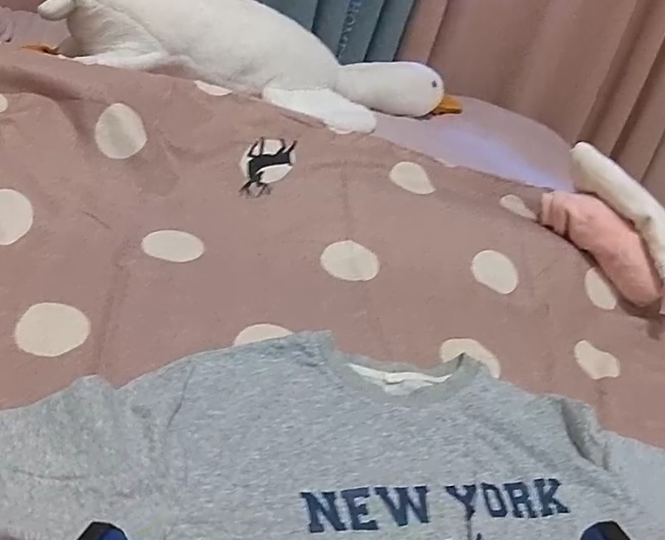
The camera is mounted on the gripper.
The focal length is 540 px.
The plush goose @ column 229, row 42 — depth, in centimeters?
74.8 centimeters
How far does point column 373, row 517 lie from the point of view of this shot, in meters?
0.327 meters
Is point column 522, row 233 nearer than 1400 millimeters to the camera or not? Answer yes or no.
yes
